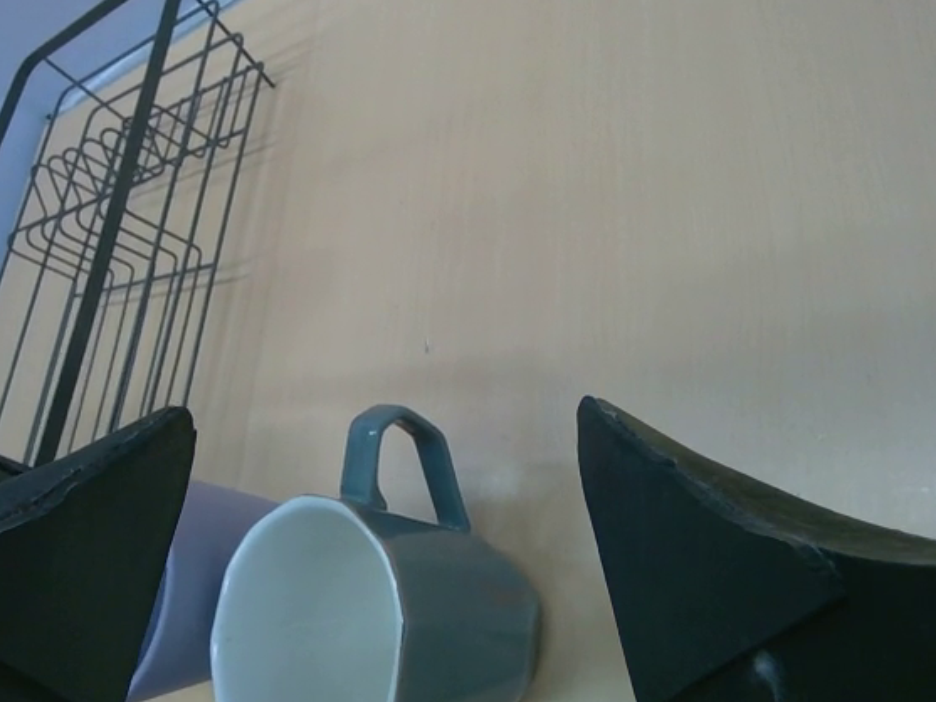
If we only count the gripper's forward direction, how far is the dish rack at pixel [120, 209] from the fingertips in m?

0.215 meters

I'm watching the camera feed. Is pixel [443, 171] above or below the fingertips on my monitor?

above

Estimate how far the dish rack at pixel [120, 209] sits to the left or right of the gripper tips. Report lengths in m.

0.157 meters left

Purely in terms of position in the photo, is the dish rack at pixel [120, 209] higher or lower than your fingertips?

higher

